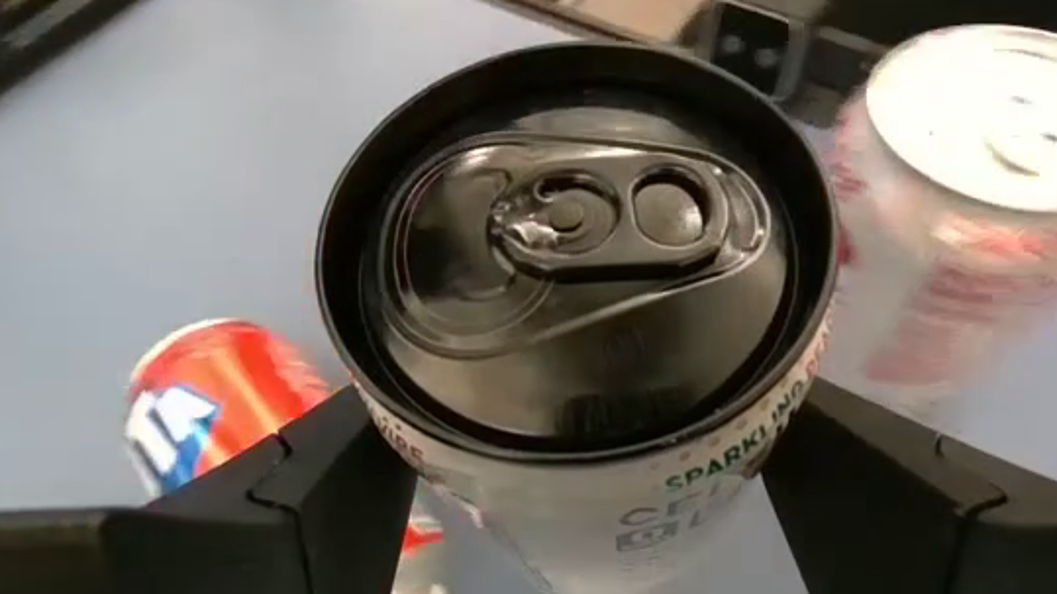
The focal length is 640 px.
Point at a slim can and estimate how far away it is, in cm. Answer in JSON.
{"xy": [222, 379], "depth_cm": 19.6}
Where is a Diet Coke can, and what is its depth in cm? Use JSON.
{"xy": [989, 149], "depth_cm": 14.5}
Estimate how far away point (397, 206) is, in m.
0.079
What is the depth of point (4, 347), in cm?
29.3
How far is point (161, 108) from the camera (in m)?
0.377
